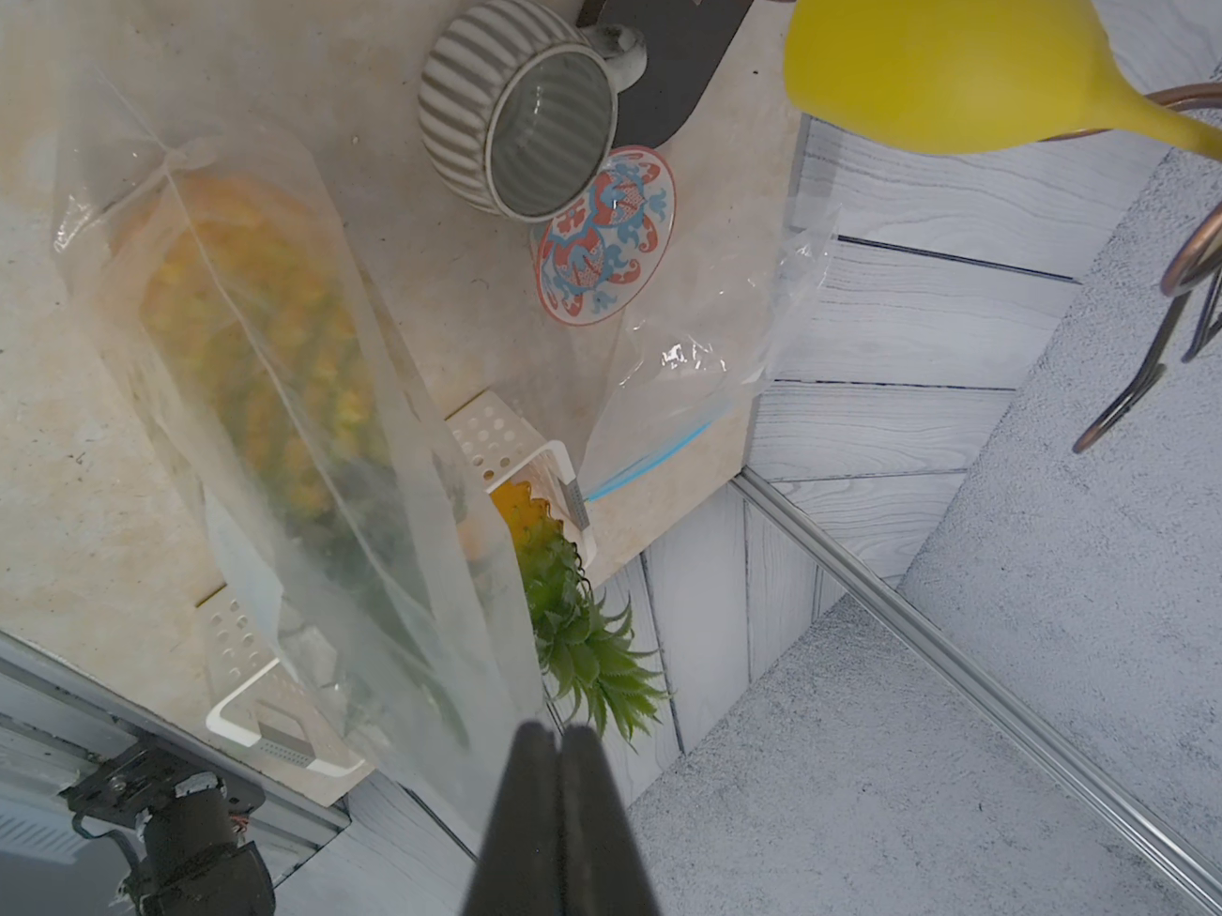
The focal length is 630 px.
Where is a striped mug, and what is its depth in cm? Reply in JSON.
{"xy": [526, 77], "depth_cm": 32.4}
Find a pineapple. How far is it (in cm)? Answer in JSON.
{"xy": [588, 651], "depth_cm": 47.5}
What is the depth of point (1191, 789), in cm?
62.3
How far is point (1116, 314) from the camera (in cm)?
48.8
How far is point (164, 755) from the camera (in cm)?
51.0
